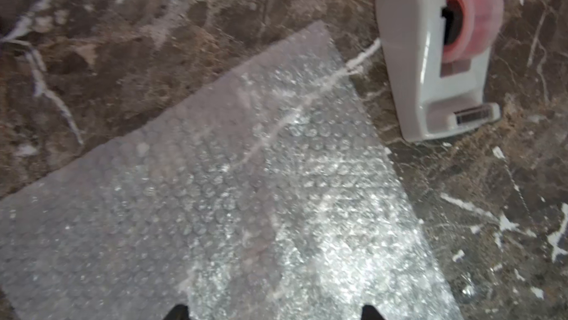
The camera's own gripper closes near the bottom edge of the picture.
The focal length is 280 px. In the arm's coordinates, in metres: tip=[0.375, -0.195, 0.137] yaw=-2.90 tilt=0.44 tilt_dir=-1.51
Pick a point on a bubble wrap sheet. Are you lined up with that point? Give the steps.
Bubble wrap sheet: pixel (241, 212)
Where the gripper would land: (260, 224)
Gap right in the image ≈ -0.013 m
Gap up in the image ≈ 0.008 m
Image right, in the arm's axes = (cos(yaw), sin(yaw)) = (cos(-2.90), sin(-2.90)) = (-0.971, -0.239)
Image up, in the arm's axes = (-sin(yaw), cos(yaw)) = (0.239, -0.971)
Move = gap right × image right + gap up × image up = -0.013 × (-0.971, -0.239) + 0.008 × (0.239, -0.971) = (0.015, -0.005) m
Goal = tip + move = (0.375, -0.195) + (0.015, -0.005) = (0.390, -0.200) m
Distance to move = √(0.015² + (-0.005)²) = 0.016 m
Lined up (within 0.02 m)? 0.016 < 0.02, so yes
